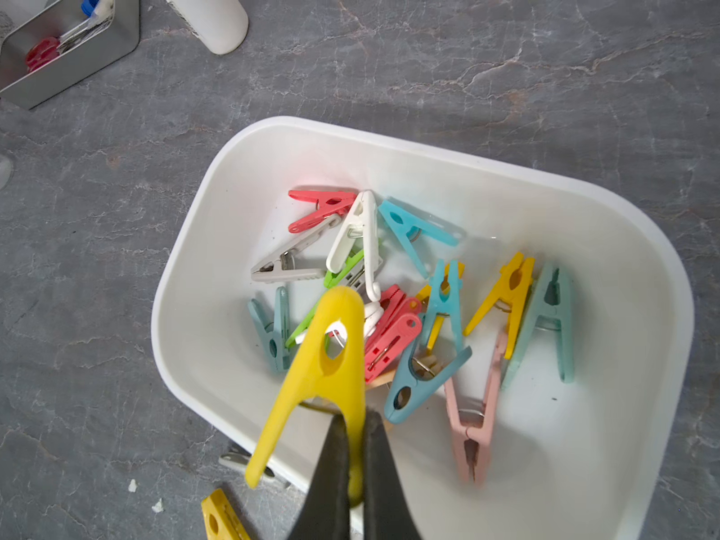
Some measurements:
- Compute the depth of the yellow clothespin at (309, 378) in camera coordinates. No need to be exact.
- Approximately 9 cm.
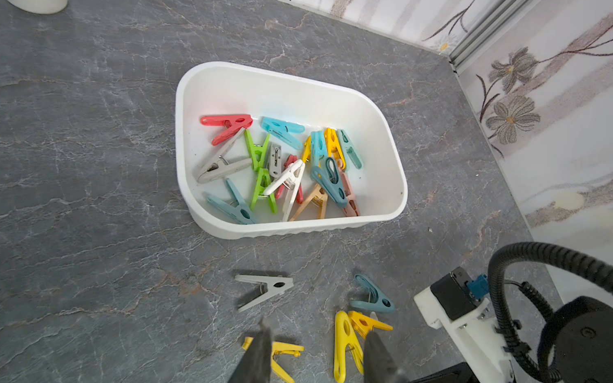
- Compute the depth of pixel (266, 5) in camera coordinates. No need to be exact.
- Approximately 43 cm.
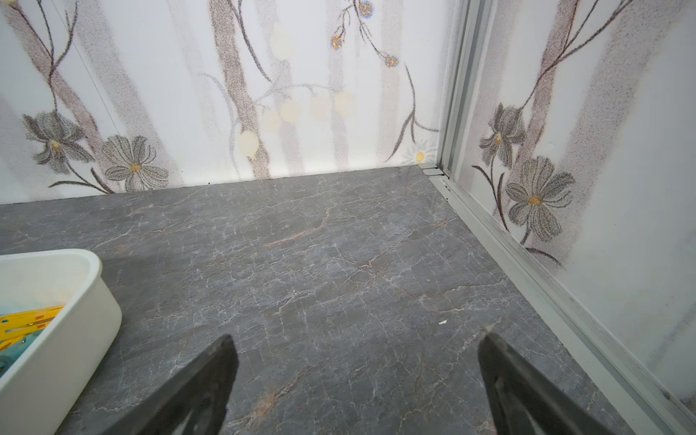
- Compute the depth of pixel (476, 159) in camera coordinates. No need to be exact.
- Approximately 44 cm.
